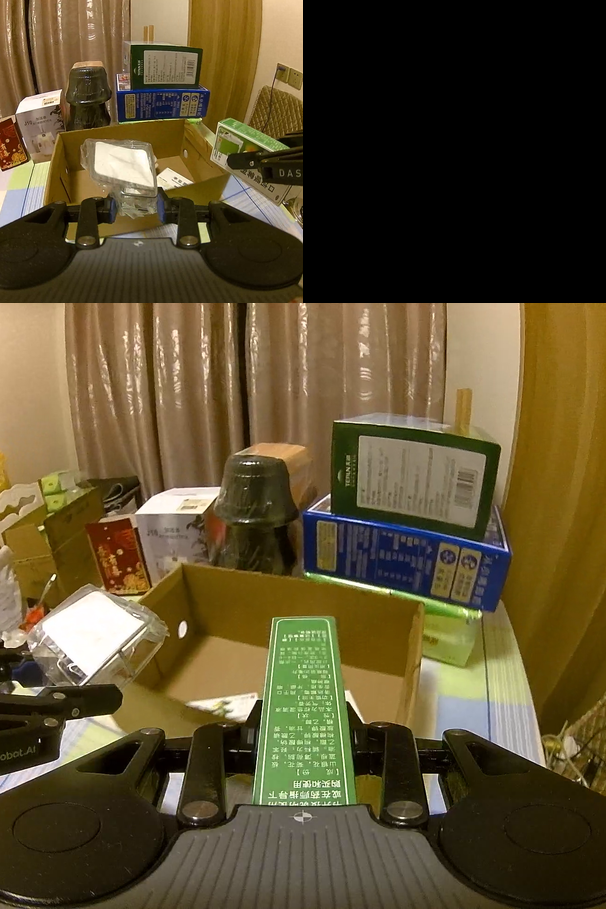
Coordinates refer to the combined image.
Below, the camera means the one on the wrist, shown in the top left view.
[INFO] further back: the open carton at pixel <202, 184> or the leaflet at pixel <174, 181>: The leaflet
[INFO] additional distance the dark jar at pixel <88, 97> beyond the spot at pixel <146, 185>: 25.1 cm
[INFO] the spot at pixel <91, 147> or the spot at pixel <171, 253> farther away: The spot at pixel <91, 147>
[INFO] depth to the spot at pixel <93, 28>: 102.5 cm
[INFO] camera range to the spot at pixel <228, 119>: 20.4 cm
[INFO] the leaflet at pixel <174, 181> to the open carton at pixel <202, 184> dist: 13.5 cm
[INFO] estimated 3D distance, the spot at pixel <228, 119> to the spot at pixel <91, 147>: 16.4 cm
